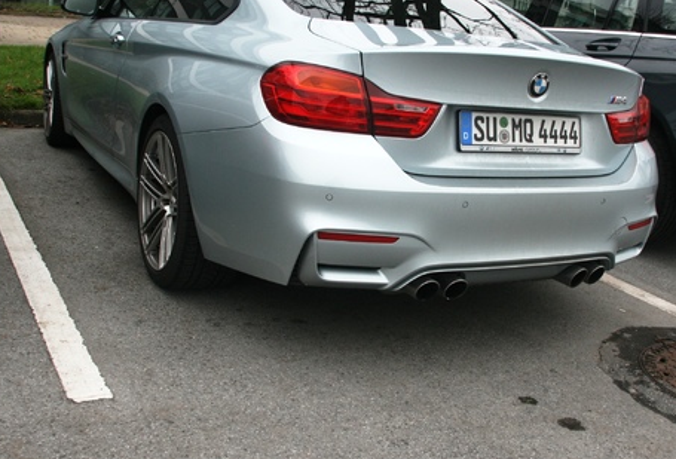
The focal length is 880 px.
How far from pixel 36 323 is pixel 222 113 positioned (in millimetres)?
1085

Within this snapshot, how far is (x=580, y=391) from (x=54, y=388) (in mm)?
1871

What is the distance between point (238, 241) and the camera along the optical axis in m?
3.24

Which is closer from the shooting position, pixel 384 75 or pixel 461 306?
pixel 384 75

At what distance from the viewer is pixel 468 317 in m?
3.94

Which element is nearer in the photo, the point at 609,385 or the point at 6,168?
the point at 609,385

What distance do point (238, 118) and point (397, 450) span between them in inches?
51.2

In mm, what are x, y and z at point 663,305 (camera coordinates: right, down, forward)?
(1663, 388, 4415)

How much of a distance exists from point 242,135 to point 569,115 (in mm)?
1277

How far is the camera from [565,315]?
13.4 ft

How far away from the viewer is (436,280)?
3125 millimetres

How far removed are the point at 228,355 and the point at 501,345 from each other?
115 cm

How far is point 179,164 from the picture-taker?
3.60 m

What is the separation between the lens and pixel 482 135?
3165 mm

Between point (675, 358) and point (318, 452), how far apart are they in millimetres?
1817

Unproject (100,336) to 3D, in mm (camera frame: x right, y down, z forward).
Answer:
(-894, 402, 3355)

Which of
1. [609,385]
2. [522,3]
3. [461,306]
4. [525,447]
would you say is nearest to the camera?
[525,447]

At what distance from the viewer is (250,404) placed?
9.59 ft

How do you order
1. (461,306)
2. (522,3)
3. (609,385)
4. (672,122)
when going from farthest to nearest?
(522,3), (672,122), (461,306), (609,385)

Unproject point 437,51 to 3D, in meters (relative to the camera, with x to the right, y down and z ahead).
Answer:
(0.35, -0.63, 3.05)

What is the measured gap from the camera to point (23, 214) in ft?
15.8

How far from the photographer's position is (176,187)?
12.0 ft

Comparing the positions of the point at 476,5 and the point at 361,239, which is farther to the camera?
the point at 476,5
